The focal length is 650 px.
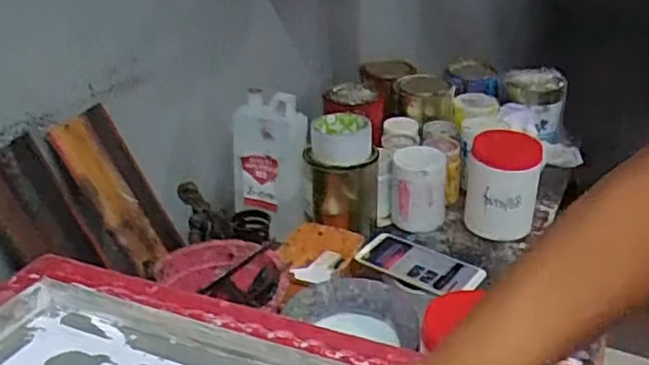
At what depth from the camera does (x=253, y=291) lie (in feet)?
2.332

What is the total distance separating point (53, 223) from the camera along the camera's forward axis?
2.272 feet

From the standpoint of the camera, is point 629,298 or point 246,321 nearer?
point 629,298

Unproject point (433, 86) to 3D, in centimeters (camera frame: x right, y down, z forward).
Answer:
(20.1, -17.8, 118.9)

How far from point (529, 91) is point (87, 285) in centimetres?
85.6

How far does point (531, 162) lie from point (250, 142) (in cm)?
40.5

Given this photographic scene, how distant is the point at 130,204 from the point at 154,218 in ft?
0.123

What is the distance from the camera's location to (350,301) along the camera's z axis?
0.789 metres

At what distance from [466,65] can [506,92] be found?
4.01 inches

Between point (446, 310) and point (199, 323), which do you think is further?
point (446, 310)

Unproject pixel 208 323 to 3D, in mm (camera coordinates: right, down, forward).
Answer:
(-92, 113, 521)

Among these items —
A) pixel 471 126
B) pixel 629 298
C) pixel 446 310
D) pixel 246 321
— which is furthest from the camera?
pixel 471 126

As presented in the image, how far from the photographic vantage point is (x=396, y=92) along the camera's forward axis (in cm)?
115.0

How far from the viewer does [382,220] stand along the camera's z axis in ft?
3.345

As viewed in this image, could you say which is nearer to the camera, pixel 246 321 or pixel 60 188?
pixel 246 321

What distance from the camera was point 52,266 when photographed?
0.593 meters

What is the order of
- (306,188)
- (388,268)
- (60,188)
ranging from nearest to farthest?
(60,188) → (388,268) → (306,188)

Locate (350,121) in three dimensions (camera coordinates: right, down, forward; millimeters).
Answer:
(38, -88, 931)

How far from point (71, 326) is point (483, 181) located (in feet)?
1.915

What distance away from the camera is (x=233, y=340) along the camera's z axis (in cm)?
51.2

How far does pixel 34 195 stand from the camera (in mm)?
687

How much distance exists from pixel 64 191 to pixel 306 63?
0.606 m

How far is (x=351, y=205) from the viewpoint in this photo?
995mm
